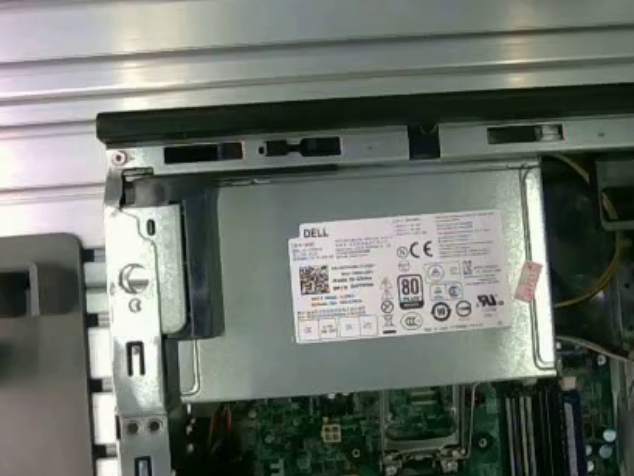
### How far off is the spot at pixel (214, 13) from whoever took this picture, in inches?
roughly 15.4 in

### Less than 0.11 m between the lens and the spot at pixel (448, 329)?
no

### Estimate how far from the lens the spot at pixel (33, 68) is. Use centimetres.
roughly 38.4 cm

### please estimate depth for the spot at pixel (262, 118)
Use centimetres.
roughly 21.0 cm

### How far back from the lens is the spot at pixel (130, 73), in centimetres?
roughly 38.6 cm

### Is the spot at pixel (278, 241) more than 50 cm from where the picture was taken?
no

